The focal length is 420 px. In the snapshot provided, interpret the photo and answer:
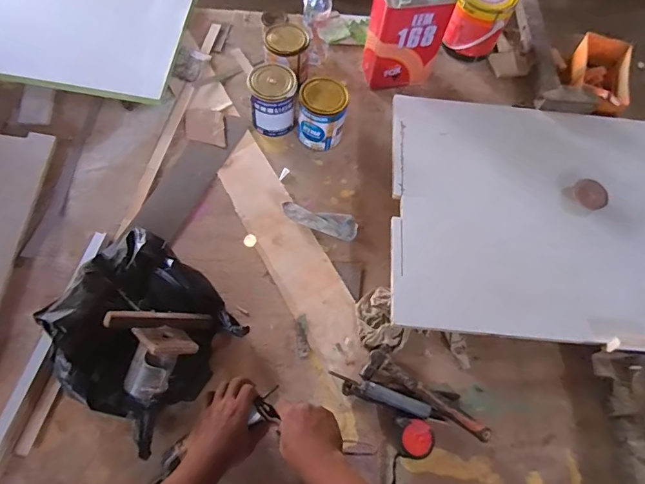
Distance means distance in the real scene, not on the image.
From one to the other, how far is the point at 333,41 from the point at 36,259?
0.88 m

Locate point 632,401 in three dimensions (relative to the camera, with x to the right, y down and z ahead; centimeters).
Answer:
(55.7, 28.7, 75.6)

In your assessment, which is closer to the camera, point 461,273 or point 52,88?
point 461,273

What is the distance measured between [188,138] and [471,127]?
0.65m

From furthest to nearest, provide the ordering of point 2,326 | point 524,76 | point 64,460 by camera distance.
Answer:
point 524,76 > point 2,326 > point 64,460

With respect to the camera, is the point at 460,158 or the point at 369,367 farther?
the point at 460,158

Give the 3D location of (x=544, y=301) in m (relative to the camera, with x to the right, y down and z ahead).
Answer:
(0.432, 0.116, 0.821)

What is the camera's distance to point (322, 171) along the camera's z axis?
996 mm

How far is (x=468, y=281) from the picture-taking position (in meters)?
0.82

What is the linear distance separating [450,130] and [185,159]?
23.97 inches

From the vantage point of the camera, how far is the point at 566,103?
3.275 ft

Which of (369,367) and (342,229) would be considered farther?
(342,229)

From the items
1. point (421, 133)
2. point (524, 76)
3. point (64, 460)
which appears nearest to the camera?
point (64, 460)

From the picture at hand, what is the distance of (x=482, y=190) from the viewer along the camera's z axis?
89.1 centimetres

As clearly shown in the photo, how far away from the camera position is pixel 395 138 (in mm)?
967

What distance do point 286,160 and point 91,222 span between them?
443 mm

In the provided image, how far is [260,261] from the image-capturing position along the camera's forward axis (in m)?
0.89

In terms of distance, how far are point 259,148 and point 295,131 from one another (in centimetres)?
10.0

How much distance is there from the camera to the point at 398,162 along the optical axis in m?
0.94

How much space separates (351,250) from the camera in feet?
2.99

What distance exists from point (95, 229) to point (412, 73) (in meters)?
0.84

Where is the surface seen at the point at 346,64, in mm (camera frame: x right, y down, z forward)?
(67, -495, 1172)

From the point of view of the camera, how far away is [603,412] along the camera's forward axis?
30.73 inches
